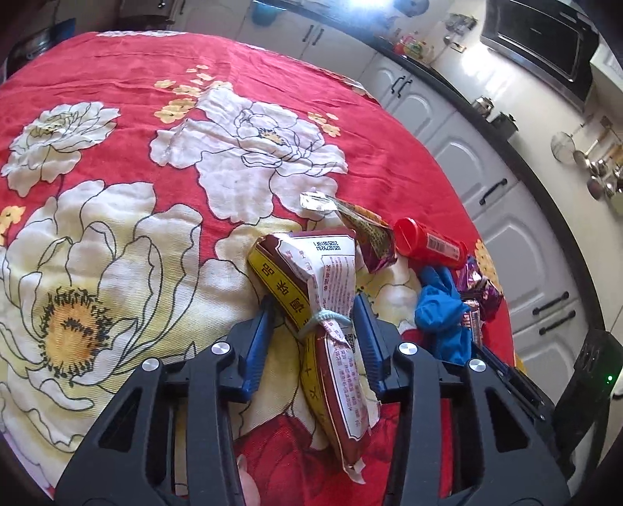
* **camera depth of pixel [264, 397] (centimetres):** 8.8
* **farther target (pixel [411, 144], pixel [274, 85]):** pixel [411, 144]
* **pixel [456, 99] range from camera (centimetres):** 67.3
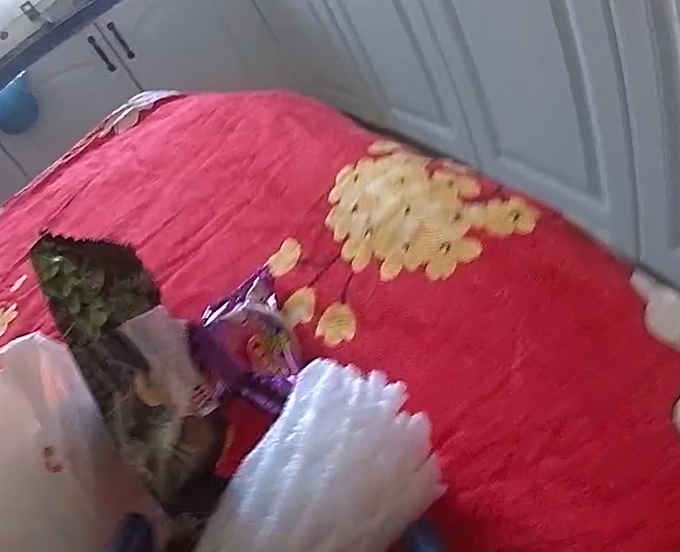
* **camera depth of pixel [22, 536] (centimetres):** 9.2
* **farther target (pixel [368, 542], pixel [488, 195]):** pixel [488, 195]
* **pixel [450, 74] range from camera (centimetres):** 95.2
